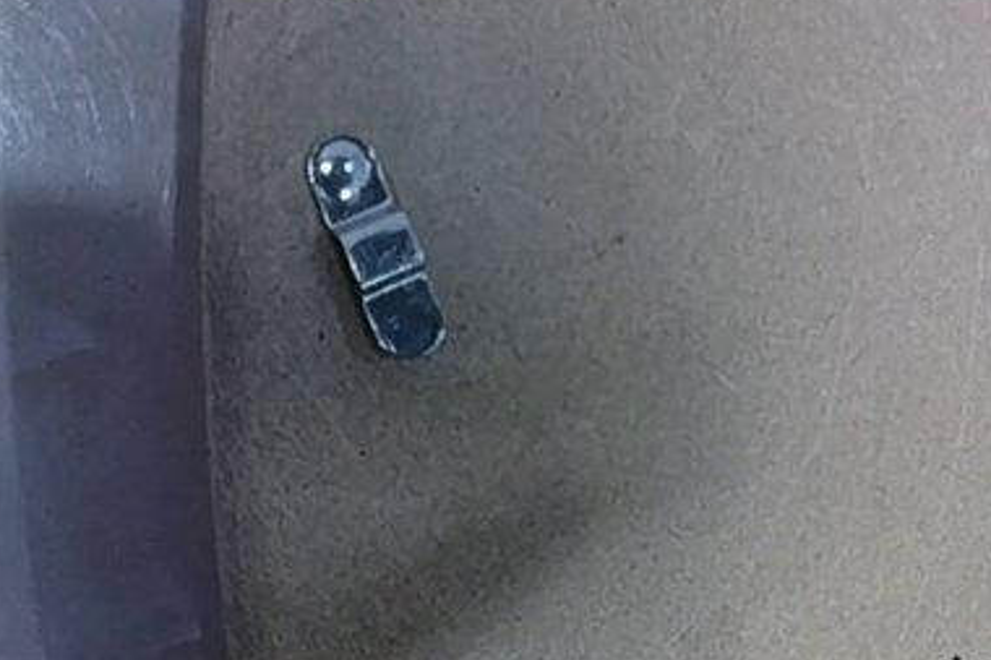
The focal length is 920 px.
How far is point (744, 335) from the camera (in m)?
0.159
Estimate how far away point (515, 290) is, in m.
0.133
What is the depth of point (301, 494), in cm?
11.4
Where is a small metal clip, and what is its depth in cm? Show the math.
Position in the image: (361, 210)
Edges: (329, 138), (424, 355)
Span in pixels = √((424 - 329)² + (355 - 138)²) = 237 px
Actual span ≈ 3.2 cm
Distance from the camera = focal length · actual span / span in pixels = 920 · 3.2 / 237 = 12.4 cm
